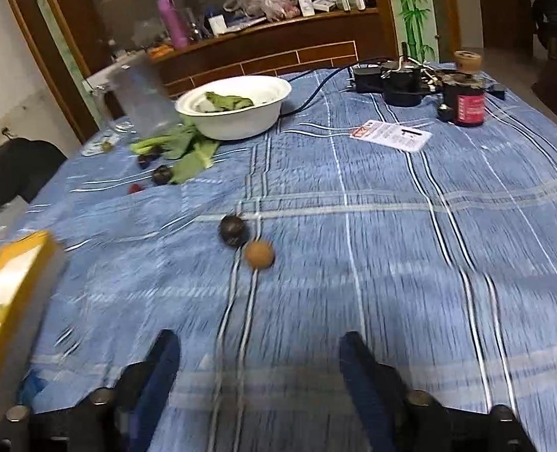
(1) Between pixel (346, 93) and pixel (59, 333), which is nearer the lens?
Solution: pixel (59, 333)
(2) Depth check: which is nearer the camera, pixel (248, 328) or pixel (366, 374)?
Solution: pixel (366, 374)
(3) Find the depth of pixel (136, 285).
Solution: 9.4 inches
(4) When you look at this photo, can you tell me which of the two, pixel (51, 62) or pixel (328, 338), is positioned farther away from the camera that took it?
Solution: pixel (51, 62)
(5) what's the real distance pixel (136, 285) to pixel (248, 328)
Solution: 4.5 inches
